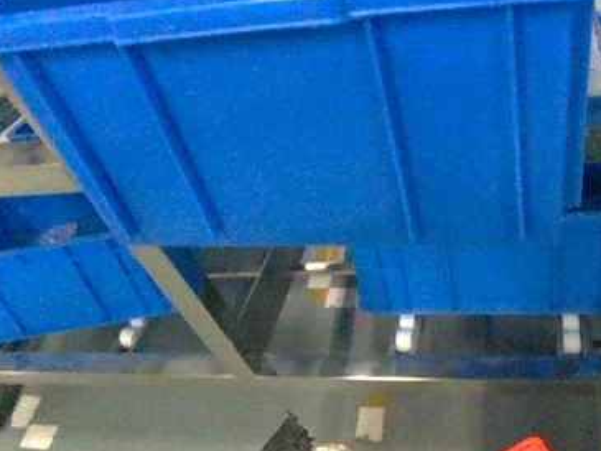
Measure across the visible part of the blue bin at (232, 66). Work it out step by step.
Real span ~ 32.2 cm
Opposite edges: (2, 66), (588, 66)
Span in pixels = 588 - 2 = 586 px
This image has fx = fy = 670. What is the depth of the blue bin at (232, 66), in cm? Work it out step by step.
Distance from the camera = focal length * real span / span in pixels = 670 * 32.2 / 586 = 36.8 cm
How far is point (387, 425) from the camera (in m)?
1.119
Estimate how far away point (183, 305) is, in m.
0.801
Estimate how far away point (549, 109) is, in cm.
33.9
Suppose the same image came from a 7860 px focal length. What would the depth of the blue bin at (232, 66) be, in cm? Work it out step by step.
Distance from the camera = focal length * real span / span in pixels = 7860 * 32.2 / 586 = 431.9 cm
